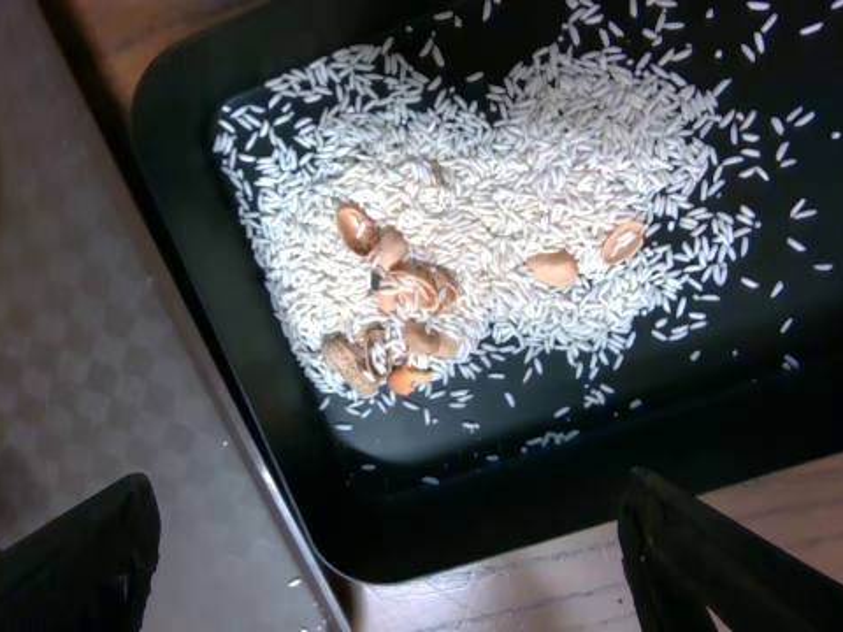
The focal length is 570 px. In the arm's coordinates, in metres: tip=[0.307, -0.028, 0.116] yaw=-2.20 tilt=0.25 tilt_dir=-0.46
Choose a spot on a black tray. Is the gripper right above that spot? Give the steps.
Black tray: pixel (740, 418)
Where the gripper would land: (393, 348)
Offset right in the picture ≈ 0.128 m
Offset up in the picture ≈ -0.023 m
Picture right, in the arm's axes = (cos(yaw), sin(yaw)) = (cos(-2.20), sin(-2.20)) = (-0.589, -0.808)
Picture up, in the arm's axes = (-sin(yaw), cos(yaw)) = (0.808, -0.589)
Move = offset right · picture right + offset up · picture up = 0.128 · (-0.589, -0.808) + (-0.023) · (0.808, -0.589) = (-0.094, -0.090) m
Goal = tip + move = (0.307, -0.028) + (-0.094, -0.090) = (0.213, -0.118) m
Length of the move = √((-0.094)² + (-0.090)²) = 0.130 m
Lined up (within 0.02 m)? 0.130 ≥ 0.02, so no
